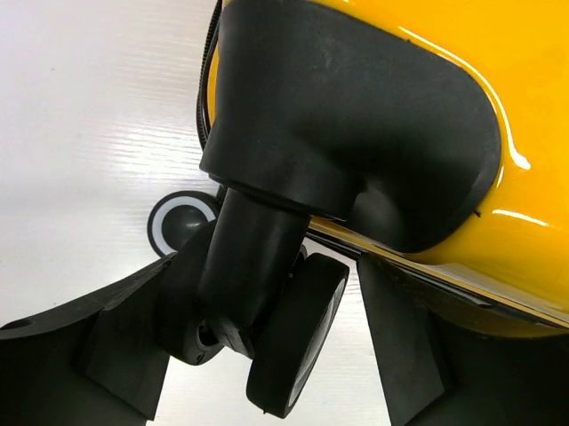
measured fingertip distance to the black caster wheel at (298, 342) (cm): 5.8
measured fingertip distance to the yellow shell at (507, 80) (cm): 10.3
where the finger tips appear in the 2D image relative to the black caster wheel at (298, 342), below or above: above
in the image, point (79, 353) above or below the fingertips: below
